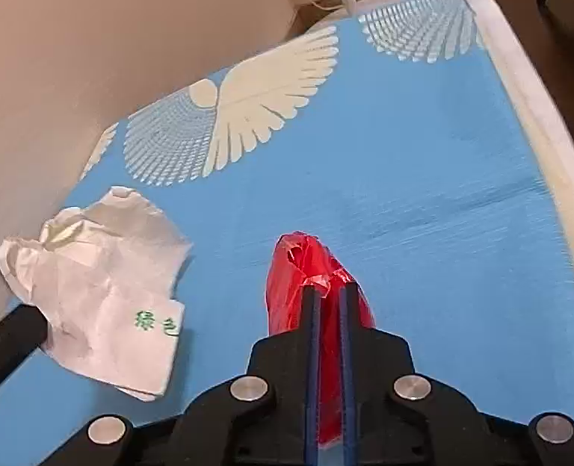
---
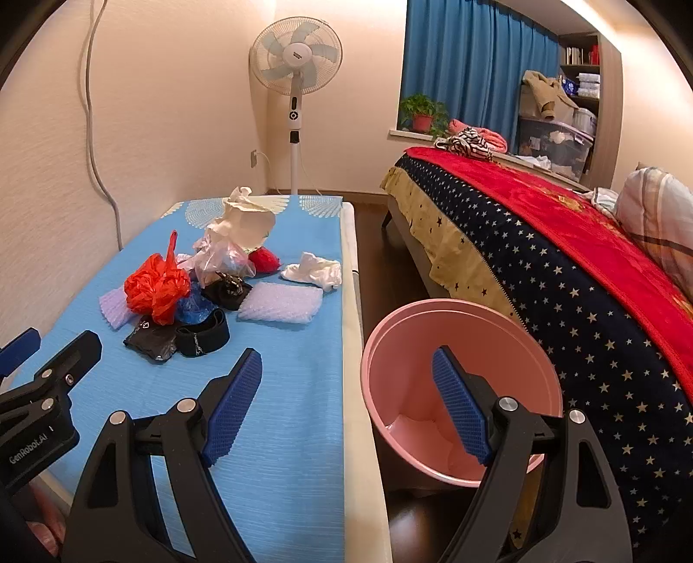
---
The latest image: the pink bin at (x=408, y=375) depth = 39.4 cm
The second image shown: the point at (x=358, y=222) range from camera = 143.5 cm
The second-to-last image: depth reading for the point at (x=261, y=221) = 29.7 cm
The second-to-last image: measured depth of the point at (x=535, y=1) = 95.7 cm
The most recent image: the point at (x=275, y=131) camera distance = 137.5 cm
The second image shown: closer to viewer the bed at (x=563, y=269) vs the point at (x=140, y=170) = the bed at (x=563, y=269)
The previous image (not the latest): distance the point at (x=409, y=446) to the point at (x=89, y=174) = 50.5 cm
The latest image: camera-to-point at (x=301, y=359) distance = 24.7 cm
